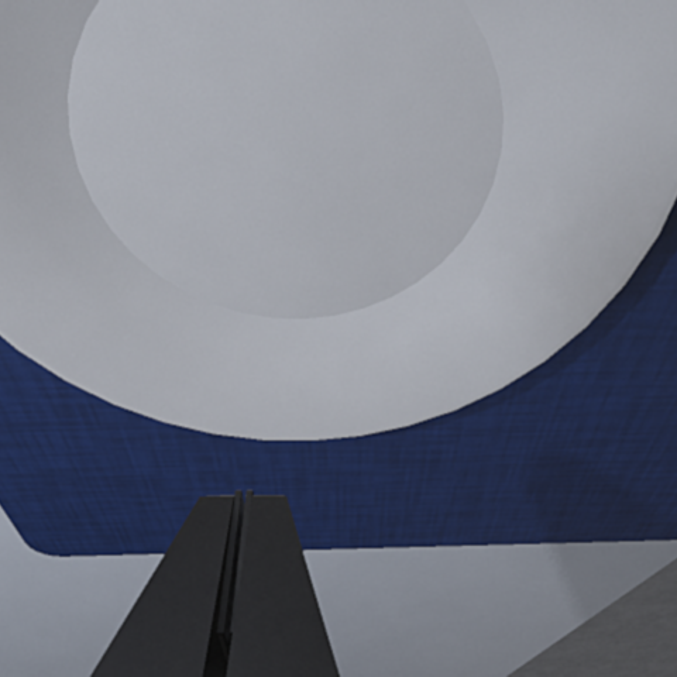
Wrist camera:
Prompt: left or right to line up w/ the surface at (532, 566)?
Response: right

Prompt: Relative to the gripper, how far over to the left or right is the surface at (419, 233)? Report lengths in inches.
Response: right 1.8

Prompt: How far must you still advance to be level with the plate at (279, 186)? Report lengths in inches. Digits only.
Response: 4.9

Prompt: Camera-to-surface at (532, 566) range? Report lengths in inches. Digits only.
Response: 15.7

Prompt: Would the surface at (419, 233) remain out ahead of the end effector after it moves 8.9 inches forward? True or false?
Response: False.

